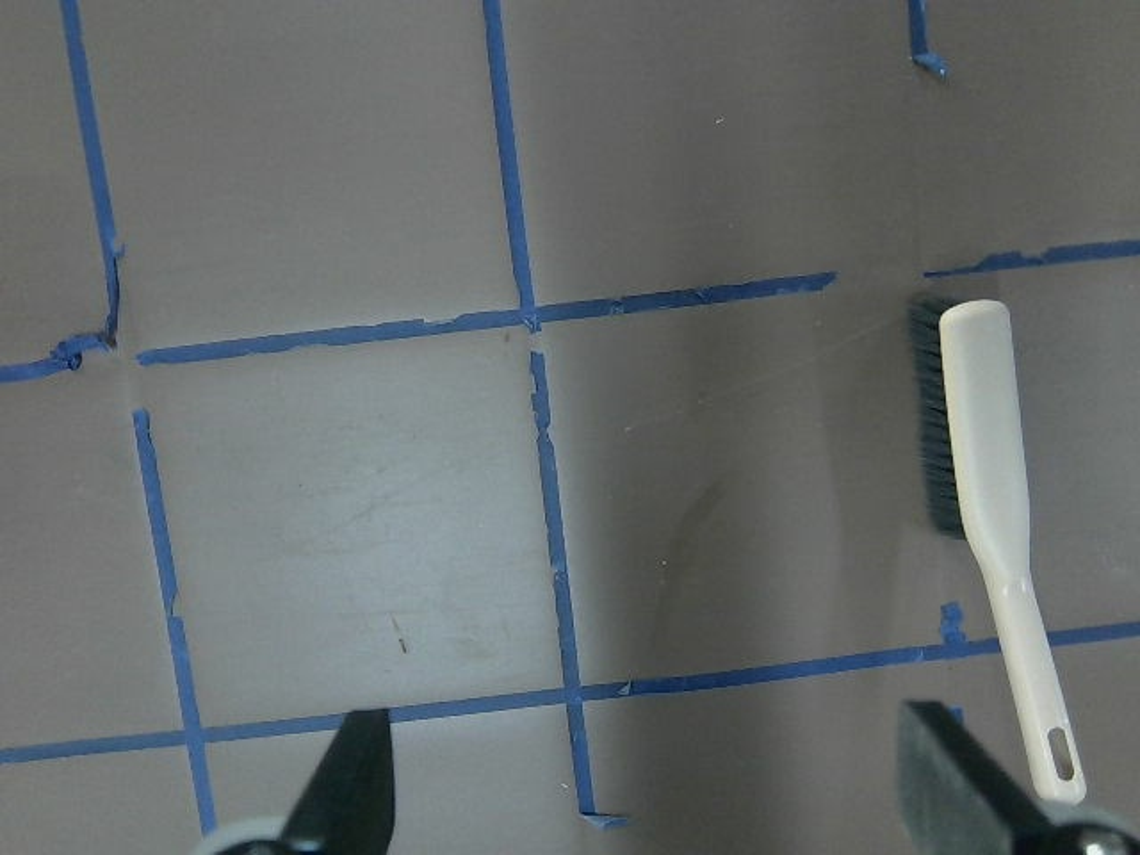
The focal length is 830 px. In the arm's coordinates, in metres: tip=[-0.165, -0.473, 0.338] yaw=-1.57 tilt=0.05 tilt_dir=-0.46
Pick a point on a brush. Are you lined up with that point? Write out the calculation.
Brush: at (964, 339)
Where the gripper would land: (588, 484)
Error right in the image ≈ 0.201 m
Error up in the image ≈ 0.083 m
Image right, in the arm's axes = (cos(yaw), sin(yaw)) = (cos(-1.57), sin(-1.57)) = (0.001, -1.000)
Image up, in the arm's axes = (-sin(yaw), cos(yaw)) = (1.000, 0.001)
Move = error right × image right + error up × image up = 0.201 × (0.001, -1.000) + 0.083 × (1.000, 0.001) = (0.083, -0.201) m
Target = tip + move = (-0.165, -0.473) + (0.083, -0.201) = (-0.082, -0.674) m
Distance to move = √(0.083² + (-0.201)²) = 0.217 m
Lined up (within 0.02 m)? 0.217 ≥ 0.02, so no
